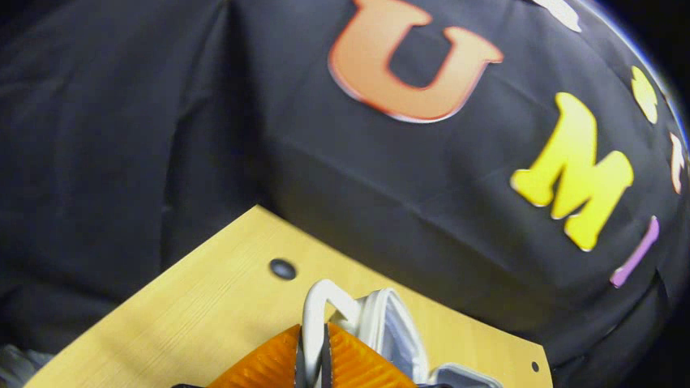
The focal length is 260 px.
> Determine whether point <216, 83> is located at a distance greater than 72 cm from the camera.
No
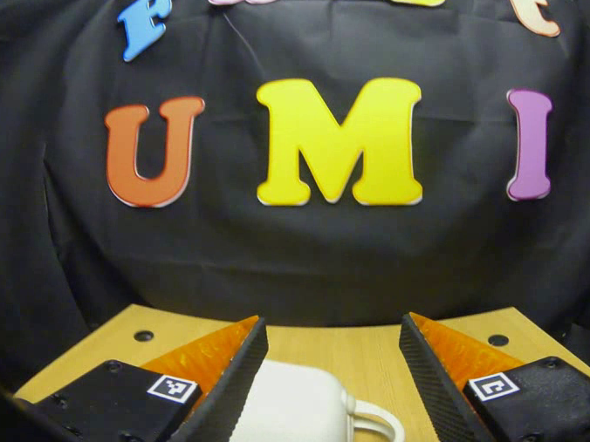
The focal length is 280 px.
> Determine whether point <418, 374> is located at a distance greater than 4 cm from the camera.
Yes
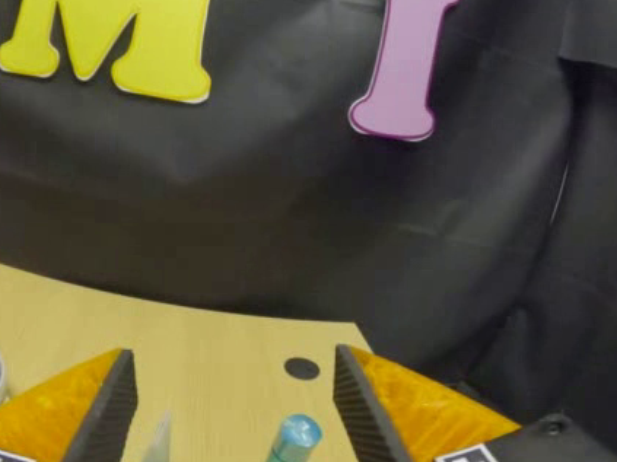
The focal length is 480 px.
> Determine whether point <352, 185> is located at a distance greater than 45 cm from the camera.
Yes
